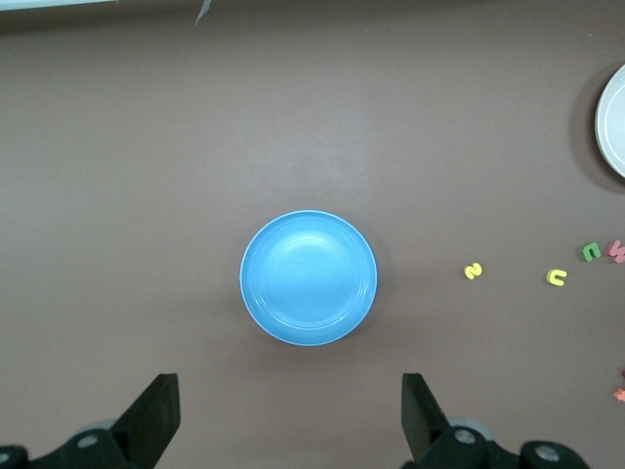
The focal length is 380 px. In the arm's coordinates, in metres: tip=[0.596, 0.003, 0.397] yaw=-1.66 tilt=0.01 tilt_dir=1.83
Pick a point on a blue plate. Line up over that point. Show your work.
Blue plate: at (309, 273)
Spot straight below the gripper: (310, 256)
Error right in the picture ≈ -0.003 m
Error up in the picture ≈ -0.024 m
Picture right, in the arm's axes = (cos(yaw), sin(yaw)) = (cos(-1.66), sin(-1.66)) = (-0.089, -0.996)
Picture up, in the arm's axes = (-sin(yaw), cos(yaw)) = (0.996, -0.089)
Move = error right * picture right + error up * picture up = -0.003 * (-0.089, -0.996) + (-0.024) * (0.996, -0.089) = (-0.024, 0.005) m
Goal = tip + move = (0.596, 0.003) + (-0.024, 0.005) = (0.572, 0.008) m
Distance to move = sqrt((-0.024)^2 + 0.005^2) = 0.025 m
Lined up to begin with (within 0.02 m)? 0.025 >= 0.02, so no
